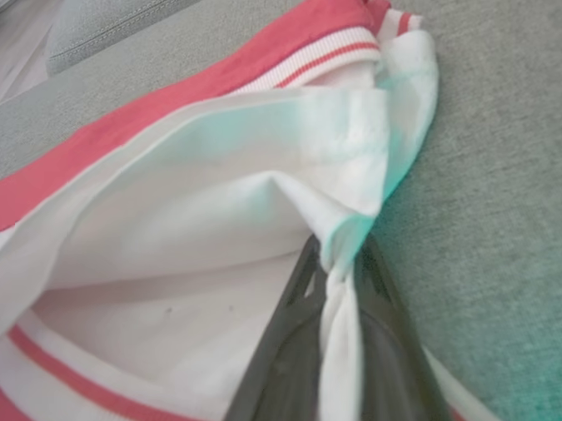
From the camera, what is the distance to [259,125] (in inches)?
4.09

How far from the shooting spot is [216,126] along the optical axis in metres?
0.104

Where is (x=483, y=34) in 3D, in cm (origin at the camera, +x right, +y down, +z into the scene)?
(6.2, -5.5, 11.9)

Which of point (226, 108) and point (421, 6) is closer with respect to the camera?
point (226, 108)

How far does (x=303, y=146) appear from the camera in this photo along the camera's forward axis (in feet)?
0.336

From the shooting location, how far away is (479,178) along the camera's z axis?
93 mm

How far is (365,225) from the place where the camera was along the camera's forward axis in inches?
3.32

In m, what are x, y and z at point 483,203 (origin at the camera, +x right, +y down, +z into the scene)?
(0.047, -0.002, 0.090)

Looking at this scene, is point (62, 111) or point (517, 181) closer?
point (517, 181)

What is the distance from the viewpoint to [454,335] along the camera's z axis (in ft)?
0.258

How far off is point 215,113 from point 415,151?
0.169ft

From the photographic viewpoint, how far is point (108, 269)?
11.1cm

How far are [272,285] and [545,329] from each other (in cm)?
5.9

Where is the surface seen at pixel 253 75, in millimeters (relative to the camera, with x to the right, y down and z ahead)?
(-8, -41, 127)

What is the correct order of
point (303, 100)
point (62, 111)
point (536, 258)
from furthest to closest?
point (62, 111) > point (303, 100) > point (536, 258)

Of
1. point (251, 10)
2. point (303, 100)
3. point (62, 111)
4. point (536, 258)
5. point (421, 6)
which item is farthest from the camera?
point (62, 111)

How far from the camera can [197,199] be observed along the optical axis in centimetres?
10.3

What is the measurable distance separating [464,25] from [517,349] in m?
0.102

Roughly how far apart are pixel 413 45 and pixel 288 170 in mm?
54

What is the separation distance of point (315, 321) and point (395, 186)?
0.044 metres

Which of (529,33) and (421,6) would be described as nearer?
(529,33)

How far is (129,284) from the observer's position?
11.9cm

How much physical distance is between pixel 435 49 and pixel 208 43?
122mm
